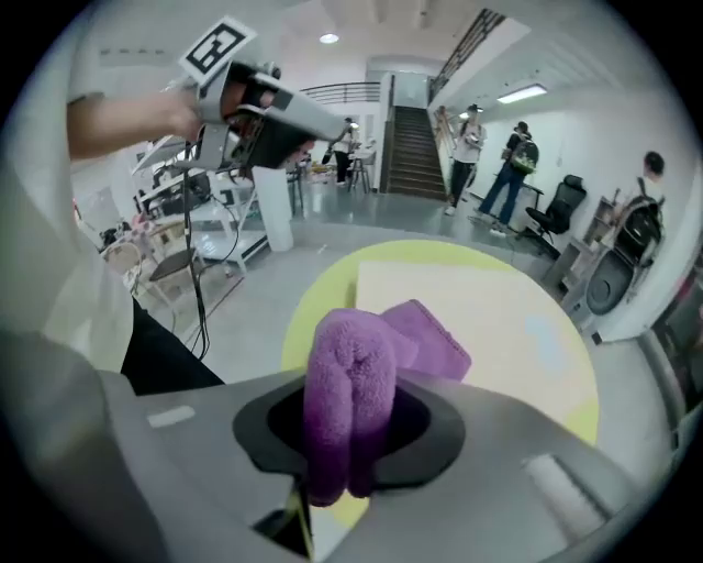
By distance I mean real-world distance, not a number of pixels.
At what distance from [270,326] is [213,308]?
598 millimetres

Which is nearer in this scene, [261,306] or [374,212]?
[261,306]

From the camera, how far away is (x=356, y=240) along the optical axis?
1728 millimetres

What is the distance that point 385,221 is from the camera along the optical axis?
1.724 m

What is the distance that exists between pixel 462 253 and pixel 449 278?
24.7 centimetres

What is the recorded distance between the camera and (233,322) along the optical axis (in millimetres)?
1101

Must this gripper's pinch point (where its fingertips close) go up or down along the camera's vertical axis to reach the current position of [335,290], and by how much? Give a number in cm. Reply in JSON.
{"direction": "up", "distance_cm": 3.8}

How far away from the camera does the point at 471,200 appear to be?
9.847ft

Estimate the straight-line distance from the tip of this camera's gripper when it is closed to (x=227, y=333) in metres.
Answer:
1.341

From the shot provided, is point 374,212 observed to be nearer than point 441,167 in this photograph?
Yes

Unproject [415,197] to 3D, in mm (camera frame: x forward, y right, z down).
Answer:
(2668, 1149, -1527)

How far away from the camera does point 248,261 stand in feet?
5.403

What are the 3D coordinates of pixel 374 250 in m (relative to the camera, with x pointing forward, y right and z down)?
(0.396, 0.054, -0.078)

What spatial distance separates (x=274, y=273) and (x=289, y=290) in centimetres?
31.3

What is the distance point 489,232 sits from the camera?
5.420ft

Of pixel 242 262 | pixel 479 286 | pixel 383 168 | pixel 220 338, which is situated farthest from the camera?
pixel 383 168

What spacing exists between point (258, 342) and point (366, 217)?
5.334ft

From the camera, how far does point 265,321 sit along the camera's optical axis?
1.134m

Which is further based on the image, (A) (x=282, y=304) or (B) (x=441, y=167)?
(B) (x=441, y=167)

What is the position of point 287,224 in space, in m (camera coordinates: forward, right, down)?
(1.678, -0.704, -0.626)

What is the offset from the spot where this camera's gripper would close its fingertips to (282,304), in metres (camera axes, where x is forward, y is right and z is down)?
(1.151, -0.545, 0.121)

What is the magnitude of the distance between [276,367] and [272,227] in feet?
4.419

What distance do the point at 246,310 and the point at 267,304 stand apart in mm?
180

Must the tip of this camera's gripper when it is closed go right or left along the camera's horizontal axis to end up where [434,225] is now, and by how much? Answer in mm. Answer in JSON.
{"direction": "right", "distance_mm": 932}

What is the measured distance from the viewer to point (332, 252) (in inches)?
70.05

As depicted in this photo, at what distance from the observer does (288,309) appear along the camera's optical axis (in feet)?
4.013

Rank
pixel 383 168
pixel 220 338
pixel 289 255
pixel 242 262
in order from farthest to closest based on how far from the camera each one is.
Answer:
pixel 383 168
pixel 289 255
pixel 242 262
pixel 220 338
